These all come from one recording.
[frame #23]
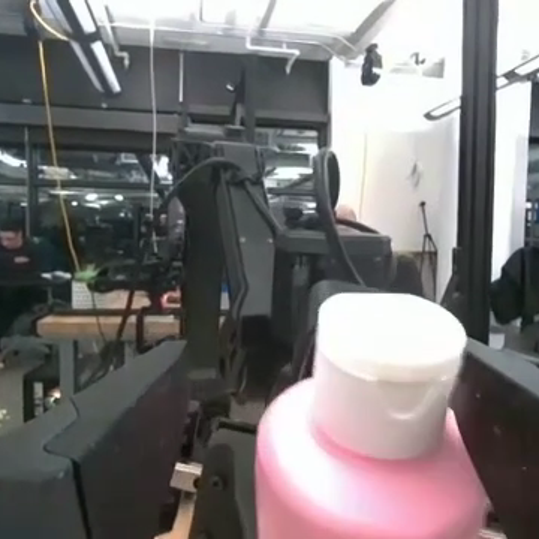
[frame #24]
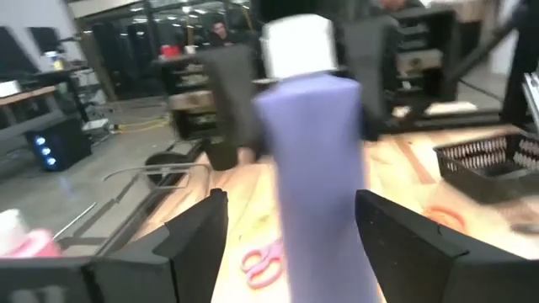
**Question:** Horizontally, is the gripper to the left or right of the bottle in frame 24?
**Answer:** right

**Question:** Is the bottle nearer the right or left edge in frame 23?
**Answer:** right

